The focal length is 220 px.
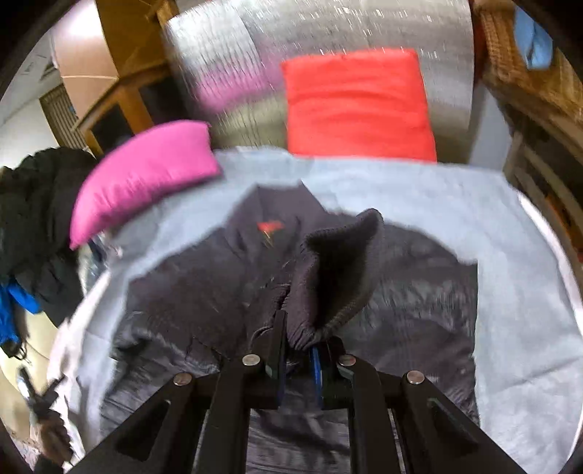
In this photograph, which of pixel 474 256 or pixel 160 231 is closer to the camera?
pixel 474 256

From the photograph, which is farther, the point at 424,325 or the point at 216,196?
the point at 216,196

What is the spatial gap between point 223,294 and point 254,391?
218 mm

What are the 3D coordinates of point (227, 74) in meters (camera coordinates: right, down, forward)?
(-0.232, -0.617, 0.555)

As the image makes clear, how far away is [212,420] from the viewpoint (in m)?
0.05

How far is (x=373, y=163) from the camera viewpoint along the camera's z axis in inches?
16.88

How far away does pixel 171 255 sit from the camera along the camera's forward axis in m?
0.35

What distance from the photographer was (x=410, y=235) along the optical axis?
0.857 ft

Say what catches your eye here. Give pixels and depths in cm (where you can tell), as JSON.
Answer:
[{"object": "light grey sheet", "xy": [509, 292]}, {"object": "red cushion", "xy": [357, 105], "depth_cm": 46.4}, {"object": "magenta pillow", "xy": [146, 174], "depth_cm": 33.5}, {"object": "dark padded jacket", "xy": [204, 292], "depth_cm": 27.5}]

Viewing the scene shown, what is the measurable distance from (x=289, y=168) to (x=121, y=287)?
443 millimetres

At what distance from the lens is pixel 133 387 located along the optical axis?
0.631ft

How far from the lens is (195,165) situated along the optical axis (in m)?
0.36

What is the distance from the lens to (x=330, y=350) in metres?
0.09

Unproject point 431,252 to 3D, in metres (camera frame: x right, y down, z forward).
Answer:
(0.162, -0.004, 0.233)

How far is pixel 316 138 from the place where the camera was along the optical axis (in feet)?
1.64

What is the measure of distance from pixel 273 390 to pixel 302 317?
0.118 feet

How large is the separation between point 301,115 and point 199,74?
0.44 m
